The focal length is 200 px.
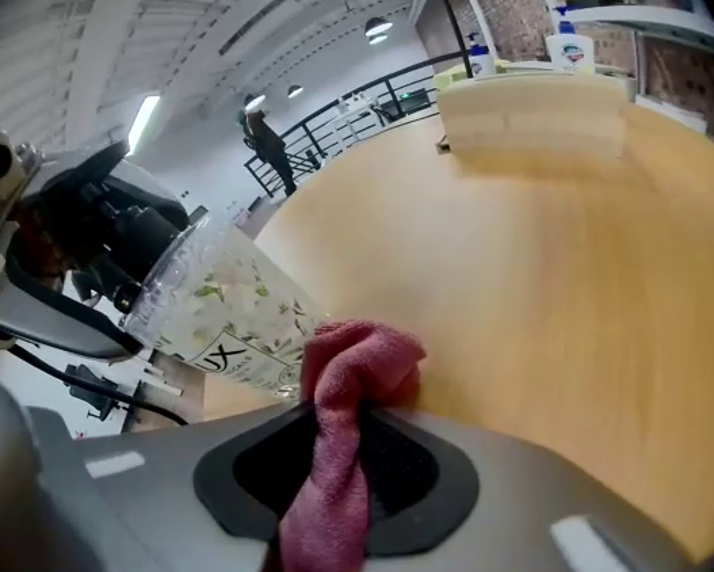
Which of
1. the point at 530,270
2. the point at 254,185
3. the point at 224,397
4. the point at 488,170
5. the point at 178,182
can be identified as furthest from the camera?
the point at 254,185

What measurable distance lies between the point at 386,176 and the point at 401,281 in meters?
0.207

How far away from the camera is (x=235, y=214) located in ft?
13.234

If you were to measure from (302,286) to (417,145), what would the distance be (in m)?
0.318

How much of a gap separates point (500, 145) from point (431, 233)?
0.179m

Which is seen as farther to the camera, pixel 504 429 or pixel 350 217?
pixel 350 217

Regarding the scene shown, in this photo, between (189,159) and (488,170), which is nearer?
(488,170)

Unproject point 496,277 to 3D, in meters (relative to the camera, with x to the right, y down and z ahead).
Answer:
(0.094, -0.007, 0.124)

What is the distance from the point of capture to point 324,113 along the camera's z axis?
107.08 inches

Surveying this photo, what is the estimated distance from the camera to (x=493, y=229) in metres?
0.147

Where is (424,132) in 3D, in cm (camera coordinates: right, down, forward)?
(13.8, -30.9, 35.4)

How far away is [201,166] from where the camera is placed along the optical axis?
3385 mm

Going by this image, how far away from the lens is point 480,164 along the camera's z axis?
208 millimetres

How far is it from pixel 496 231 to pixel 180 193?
517.2 centimetres

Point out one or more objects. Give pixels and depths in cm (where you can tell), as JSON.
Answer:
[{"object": "leaf-printed bottle", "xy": [231, 317]}, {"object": "red cloth", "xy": [352, 366], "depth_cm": 9.2}]

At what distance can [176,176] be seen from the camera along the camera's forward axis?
121.44 inches

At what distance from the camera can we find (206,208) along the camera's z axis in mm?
3596

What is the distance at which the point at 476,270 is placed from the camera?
0.135 meters
